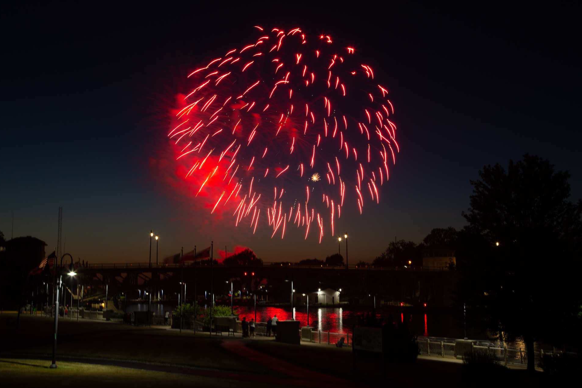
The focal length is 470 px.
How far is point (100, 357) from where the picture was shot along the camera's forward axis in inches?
806

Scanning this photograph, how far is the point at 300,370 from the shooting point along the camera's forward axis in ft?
59.1

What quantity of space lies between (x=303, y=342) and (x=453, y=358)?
10.5 meters

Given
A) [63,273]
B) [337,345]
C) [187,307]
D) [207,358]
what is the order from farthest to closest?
1. [63,273]
2. [187,307]
3. [337,345]
4. [207,358]

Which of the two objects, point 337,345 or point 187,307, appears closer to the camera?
point 337,345

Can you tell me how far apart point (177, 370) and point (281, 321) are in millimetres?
12393

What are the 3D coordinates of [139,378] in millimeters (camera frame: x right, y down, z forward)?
(-4934, 6019, 15138)

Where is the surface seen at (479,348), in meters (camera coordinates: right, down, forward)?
(9.93, 8.15, 24.58)

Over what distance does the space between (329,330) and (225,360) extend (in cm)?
5678

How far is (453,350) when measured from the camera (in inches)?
1046

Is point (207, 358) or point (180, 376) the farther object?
point (207, 358)

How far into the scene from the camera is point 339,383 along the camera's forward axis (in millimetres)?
15564

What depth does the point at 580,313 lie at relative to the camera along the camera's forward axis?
23.5 meters

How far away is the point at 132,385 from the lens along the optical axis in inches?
547

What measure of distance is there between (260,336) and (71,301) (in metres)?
46.1

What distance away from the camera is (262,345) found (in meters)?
25.9

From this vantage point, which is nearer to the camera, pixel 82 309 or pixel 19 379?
pixel 19 379

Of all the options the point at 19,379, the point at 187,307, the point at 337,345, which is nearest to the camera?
the point at 19,379

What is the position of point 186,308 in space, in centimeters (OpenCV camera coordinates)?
(-979, 1073, 4369)

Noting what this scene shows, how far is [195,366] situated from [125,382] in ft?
14.3

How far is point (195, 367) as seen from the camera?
1822cm

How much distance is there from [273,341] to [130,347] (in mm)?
9297

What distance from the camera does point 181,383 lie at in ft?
47.8
